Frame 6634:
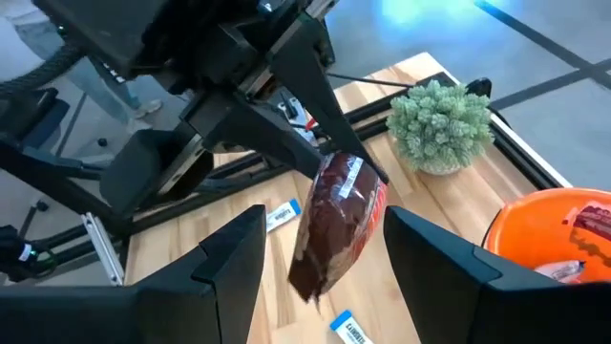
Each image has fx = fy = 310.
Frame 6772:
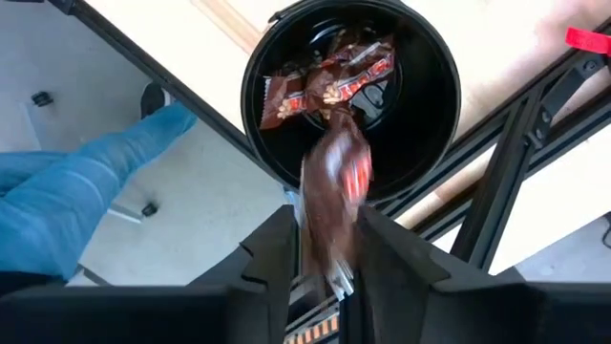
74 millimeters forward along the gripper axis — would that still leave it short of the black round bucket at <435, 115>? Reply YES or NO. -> YES
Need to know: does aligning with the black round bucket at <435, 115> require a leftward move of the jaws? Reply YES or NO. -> NO
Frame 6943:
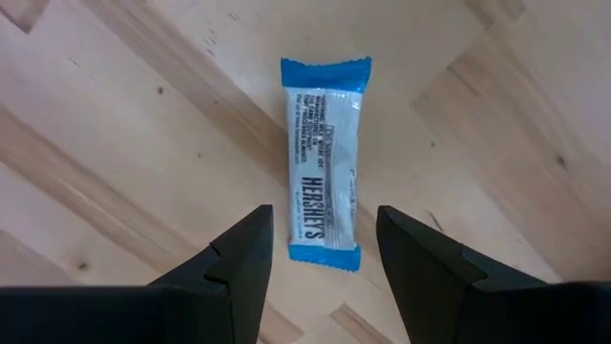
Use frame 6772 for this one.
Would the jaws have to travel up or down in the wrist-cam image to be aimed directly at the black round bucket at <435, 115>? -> up
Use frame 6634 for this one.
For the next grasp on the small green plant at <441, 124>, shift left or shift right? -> right
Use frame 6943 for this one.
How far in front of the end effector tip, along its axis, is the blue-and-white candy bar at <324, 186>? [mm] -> approximately 23 millimeters
